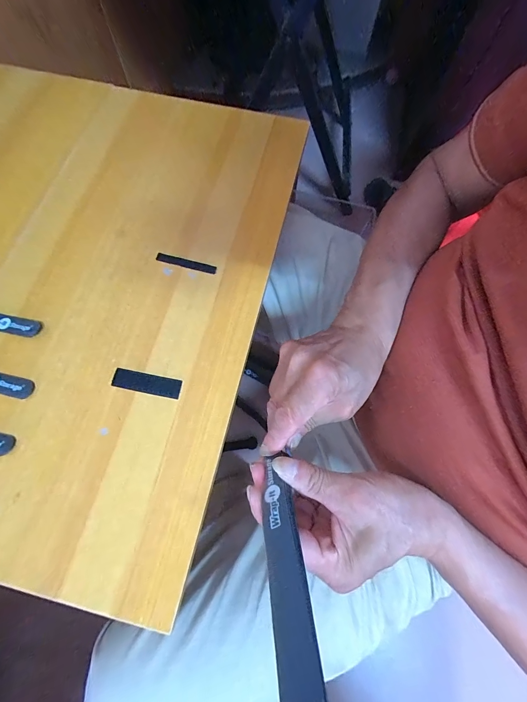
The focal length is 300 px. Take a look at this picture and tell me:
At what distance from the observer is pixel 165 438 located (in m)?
0.28

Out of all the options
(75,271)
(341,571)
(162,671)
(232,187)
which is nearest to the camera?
(341,571)

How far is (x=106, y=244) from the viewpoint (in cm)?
34.7

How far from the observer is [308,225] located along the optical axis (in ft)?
1.33

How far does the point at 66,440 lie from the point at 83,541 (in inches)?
3.50

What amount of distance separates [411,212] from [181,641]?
0.45m

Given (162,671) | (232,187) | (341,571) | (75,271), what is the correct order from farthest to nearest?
1. (232,187)
2. (75,271)
3. (162,671)
4. (341,571)

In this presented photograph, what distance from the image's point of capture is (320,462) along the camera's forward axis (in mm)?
368

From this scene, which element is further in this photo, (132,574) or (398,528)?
(132,574)

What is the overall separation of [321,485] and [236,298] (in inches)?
8.19

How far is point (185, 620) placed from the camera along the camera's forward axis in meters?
0.26

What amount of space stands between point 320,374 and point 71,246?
0.33 meters

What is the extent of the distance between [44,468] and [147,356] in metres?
0.14

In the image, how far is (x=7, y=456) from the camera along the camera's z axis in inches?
10.77

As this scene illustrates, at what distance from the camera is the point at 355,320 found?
28.0cm

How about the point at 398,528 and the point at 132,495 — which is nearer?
the point at 398,528

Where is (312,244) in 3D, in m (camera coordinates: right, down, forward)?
(0.068, -0.147, 0.408)

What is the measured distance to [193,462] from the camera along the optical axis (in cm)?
28.0

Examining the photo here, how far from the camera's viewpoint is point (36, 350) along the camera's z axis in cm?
30.3

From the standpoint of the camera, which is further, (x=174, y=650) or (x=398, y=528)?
(x=174, y=650)

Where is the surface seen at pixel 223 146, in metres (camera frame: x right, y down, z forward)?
(-0.058, -0.296, 0.429)

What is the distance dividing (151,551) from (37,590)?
3.66 inches

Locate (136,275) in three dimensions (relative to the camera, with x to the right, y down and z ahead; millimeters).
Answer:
(-145, -85, 336)
